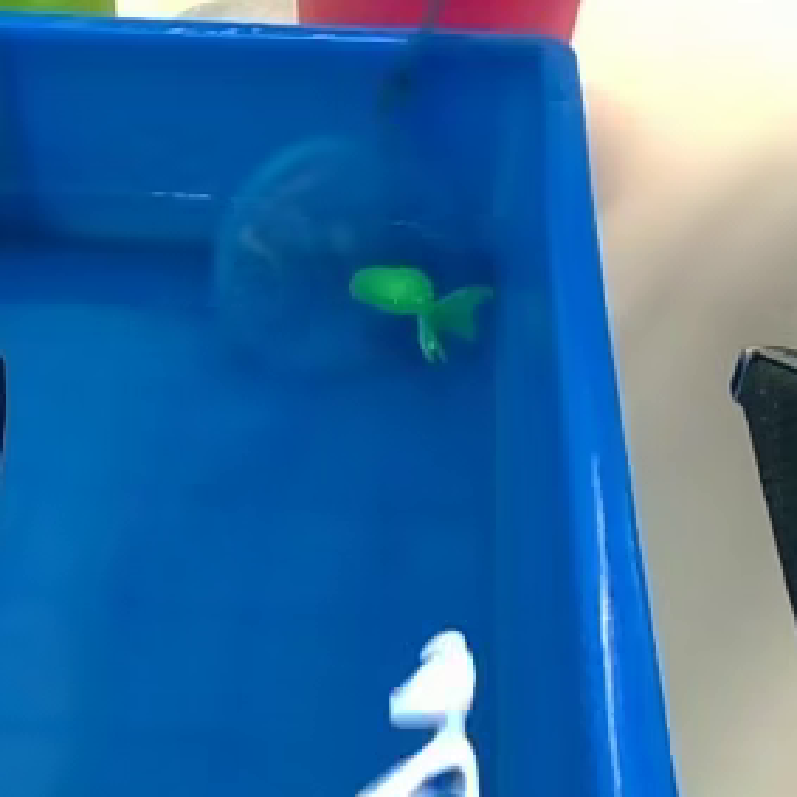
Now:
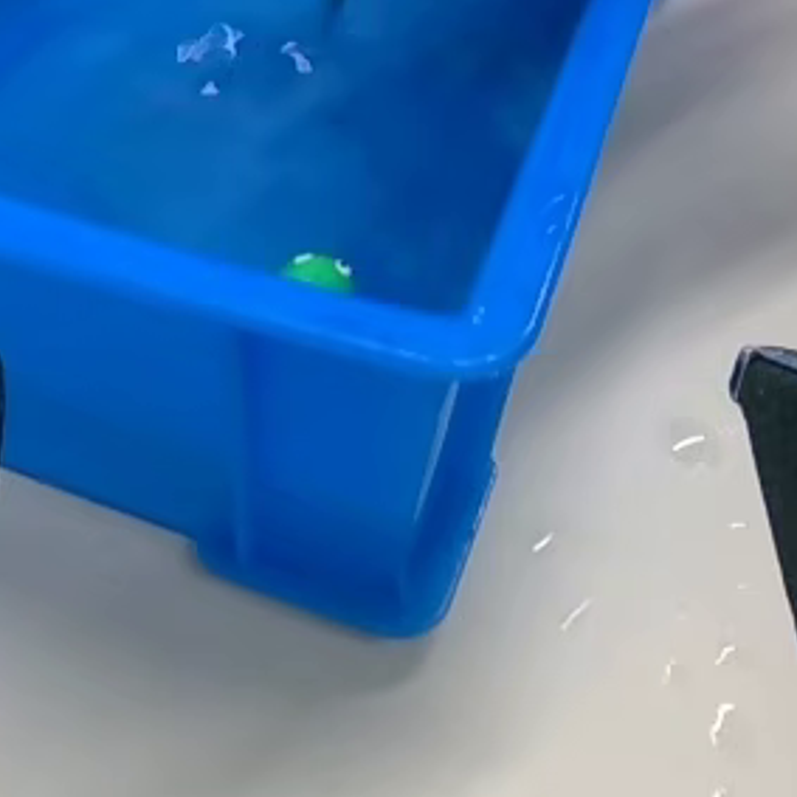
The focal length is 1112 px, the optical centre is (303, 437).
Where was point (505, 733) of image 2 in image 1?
out of view
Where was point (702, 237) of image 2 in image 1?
hidden
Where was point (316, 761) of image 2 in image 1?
out of view
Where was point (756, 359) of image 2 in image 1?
on the gripper
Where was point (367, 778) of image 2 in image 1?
out of view
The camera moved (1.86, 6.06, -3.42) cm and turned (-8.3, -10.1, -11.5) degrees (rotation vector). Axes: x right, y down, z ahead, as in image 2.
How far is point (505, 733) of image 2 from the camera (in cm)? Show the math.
Same point in image 1: out of view, so can't triangulate
Depth by eye ≈ 21.6 cm
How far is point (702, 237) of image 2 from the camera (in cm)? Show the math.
Same point in image 1: hidden, so can't triangulate
Depth by eye ≈ 29.7 cm
